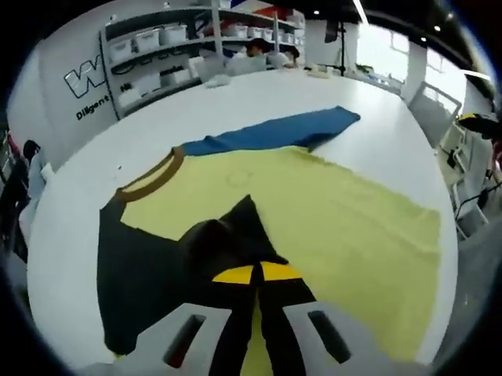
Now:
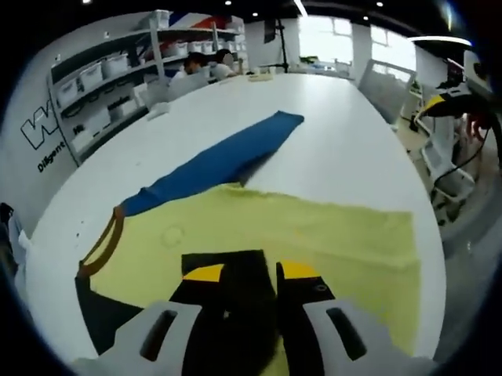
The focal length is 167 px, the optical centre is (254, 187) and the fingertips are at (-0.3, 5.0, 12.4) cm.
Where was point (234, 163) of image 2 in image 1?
[301, 134]
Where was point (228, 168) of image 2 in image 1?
[298, 136]
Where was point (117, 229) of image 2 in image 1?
[174, 165]
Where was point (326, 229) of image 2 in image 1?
[375, 202]
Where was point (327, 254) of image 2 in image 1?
[375, 221]
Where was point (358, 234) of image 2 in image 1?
[399, 215]
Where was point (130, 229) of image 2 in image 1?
[190, 166]
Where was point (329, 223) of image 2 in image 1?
[377, 199]
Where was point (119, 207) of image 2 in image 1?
[179, 148]
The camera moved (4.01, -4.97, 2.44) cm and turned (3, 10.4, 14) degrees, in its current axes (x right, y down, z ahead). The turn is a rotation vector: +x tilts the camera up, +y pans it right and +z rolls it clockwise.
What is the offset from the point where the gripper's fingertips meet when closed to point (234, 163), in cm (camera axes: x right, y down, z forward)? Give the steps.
Match in image 1: (301, 134)
Lens distortion: too large to triangulate
Depth by eye ≈ 25.7 cm
Right of the camera = (x − centre x) × depth ÷ focal length = (234 − 254) × 25.7 ÷ 167 = -3.1 cm
Down from the camera = (y − centre y) × depth ÷ focal length = (163 − 187) × 25.7 ÷ 167 = -3.7 cm
From the fingertips = (right, down, depth) − fingertips = (-3.1, -3.7, 25.7) − (-0.3, 5.0, 12.4) = (-2.8, -8.7, 13.3) cm
Between the fingers? no
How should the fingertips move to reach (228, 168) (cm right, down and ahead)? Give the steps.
Match in image 1: (298, 136)
Lens distortion: small
With the camera's turn undone = (298, 136) rotated by (-3, -10.4, -14) degrees = (255, 141)
Parallax in x = 255 − 228 = 27 px
Pixels from centre = 255 − 254 = 1 px
Depth = (focal length × move right − pixels from centre × move ahead) ÷ parallax = (167 × 4.01 − 1 × 2.44) ÷ 27 = (669.67 − 2.44) ÷ 27 = 667.23 ÷ 27 = 24.7 cm
Right of the camera = (x − centre x) × depth ÷ focal length = (228 − 254) × 24.7 ÷ 167 = -3.8 cm
Down from the camera = (y − centre y) × depth ÷ focal length = (168 − 187) × 24.7 ÷ 167 = -2.8 cm
From the fingertips = (right, down, depth) − fingertips = (-3.8, -2.8, 24.7) − (-0.3, 5.0, 12.4) = (-3.5, -7.8, 12.3) cm
Between the fingers? no
